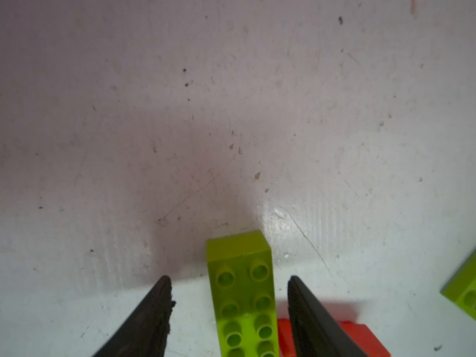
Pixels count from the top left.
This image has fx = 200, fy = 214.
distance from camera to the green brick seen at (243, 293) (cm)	10
